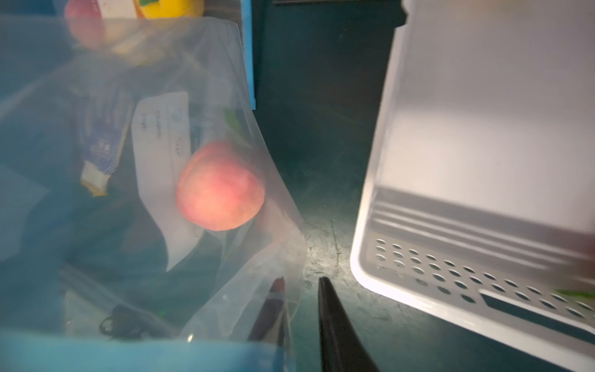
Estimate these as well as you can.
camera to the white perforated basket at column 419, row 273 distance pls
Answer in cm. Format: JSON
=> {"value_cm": 16.2}
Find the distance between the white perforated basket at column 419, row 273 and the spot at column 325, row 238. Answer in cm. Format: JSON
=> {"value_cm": 10.9}
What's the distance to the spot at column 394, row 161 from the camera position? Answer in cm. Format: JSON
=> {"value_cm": 21.6}
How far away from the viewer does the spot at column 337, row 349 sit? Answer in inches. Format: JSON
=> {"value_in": 2.5}
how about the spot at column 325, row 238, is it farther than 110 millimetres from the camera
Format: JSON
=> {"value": true}
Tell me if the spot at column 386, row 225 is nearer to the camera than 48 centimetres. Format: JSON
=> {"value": true}
